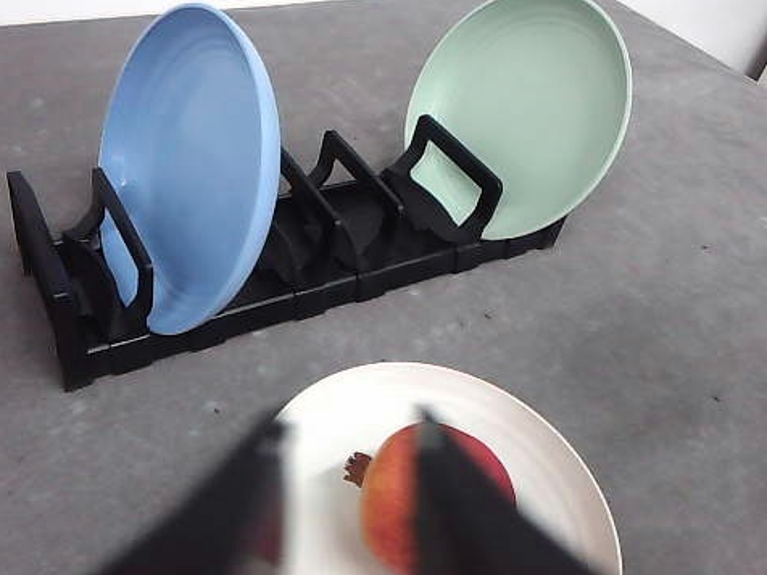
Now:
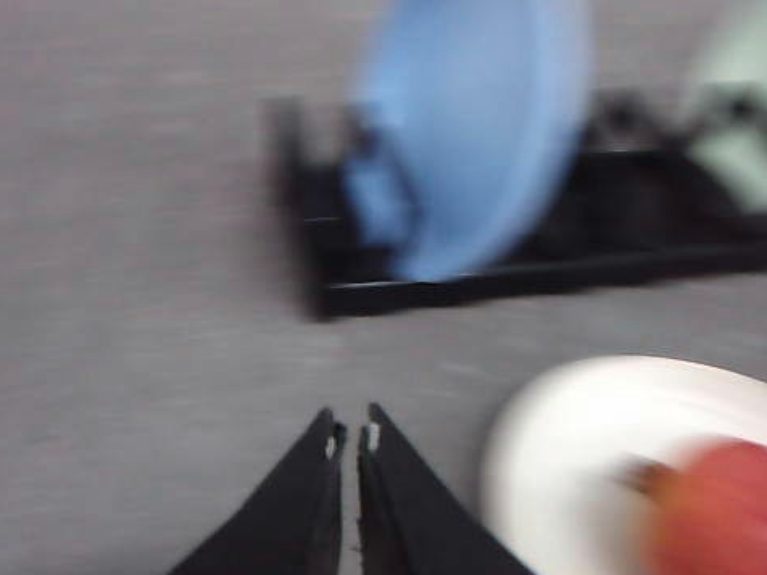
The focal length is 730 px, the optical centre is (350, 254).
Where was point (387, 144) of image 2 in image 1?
[124, 204]
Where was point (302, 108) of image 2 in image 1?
[38, 170]
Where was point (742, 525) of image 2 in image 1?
hidden
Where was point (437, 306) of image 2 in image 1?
[188, 351]
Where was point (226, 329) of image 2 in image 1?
out of view
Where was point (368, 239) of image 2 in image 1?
[115, 299]
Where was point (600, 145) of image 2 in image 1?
[327, 179]
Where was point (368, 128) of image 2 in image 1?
[100, 196]
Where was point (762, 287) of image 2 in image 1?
[458, 287]
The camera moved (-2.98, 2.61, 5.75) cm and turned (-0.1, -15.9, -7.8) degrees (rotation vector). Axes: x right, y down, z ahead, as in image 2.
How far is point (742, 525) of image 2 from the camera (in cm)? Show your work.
Match in image 1: hidden, so can't triangulate
Estimated depth: about 27.1 cm
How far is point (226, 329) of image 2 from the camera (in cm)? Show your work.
Match in image 1: out of view, so can't triangulate
Estimated depth: about 41.3 cm
